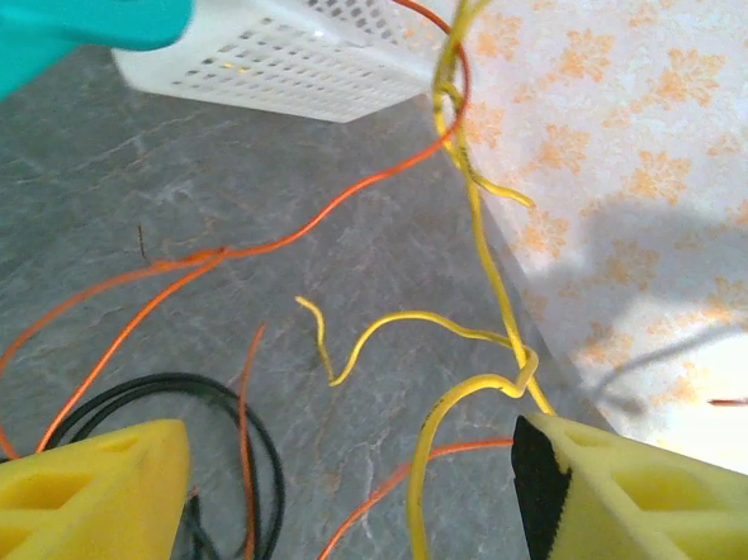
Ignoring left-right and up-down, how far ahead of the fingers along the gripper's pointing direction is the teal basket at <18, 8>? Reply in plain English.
Counting only the direction the gripper points, the teal basket at <18, 8> is ahead of the jaw tips by 4.7 centimetres.
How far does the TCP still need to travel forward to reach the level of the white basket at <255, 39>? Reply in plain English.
Depth-wise, along the approach, the white basket at <255, 39> lies in front of the fingers by 17.1 centimetres.
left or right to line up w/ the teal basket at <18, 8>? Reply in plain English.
From the hand's current position, the teal basket at <18, 8> is to the left.
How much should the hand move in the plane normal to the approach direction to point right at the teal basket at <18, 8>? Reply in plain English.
The in-plane displacement from the gripper axis to the teal basket at <18, 8> amounts to 7.1 centimetres to the left and 7.4 centimetres up.
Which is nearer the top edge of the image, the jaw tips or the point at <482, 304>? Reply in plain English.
The point at <482, 304> is nearer the top of the image than the jaw tips.
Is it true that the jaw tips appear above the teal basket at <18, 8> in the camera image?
No.
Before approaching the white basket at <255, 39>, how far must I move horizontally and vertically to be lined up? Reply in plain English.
To face the white basket at <255, 39> head-on, the hand should translate 4.3 centimetres to the left and 6.3 centimetres up.
